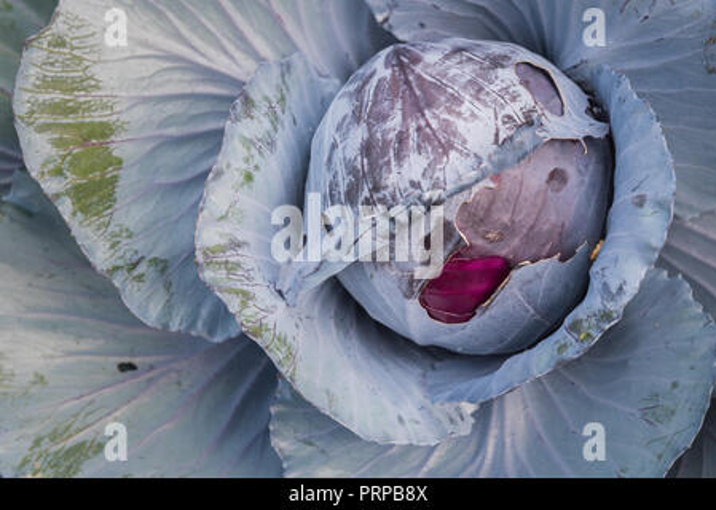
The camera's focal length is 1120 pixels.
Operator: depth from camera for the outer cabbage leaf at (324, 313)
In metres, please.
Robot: approximately 0.61 m
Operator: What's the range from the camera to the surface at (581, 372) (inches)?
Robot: approximately 24 in
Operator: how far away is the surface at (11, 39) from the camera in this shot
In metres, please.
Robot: approximately 0.67 m
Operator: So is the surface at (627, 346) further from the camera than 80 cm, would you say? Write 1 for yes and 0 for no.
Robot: 0
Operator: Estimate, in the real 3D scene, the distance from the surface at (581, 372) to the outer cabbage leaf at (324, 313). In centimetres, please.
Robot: approximately 14 cm
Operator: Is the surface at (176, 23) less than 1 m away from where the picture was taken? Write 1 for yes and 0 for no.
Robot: 1
